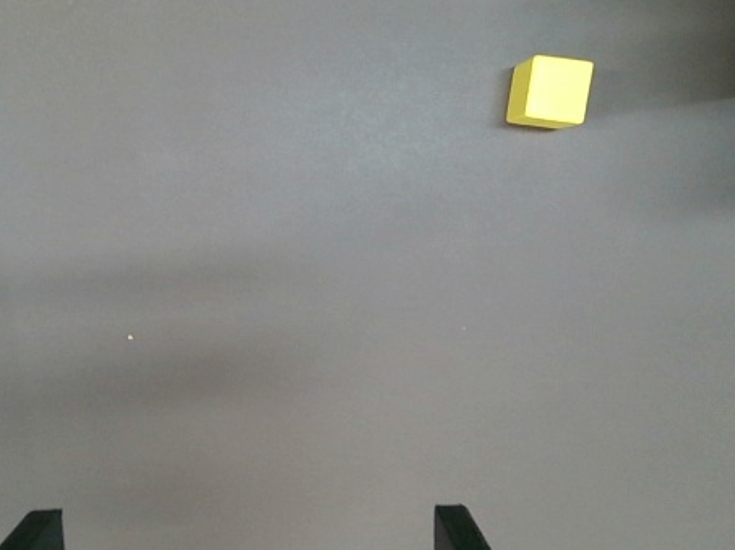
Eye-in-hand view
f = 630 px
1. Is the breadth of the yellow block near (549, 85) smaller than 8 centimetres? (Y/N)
Y
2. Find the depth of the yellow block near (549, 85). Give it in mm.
Looks like 502 millimetres.
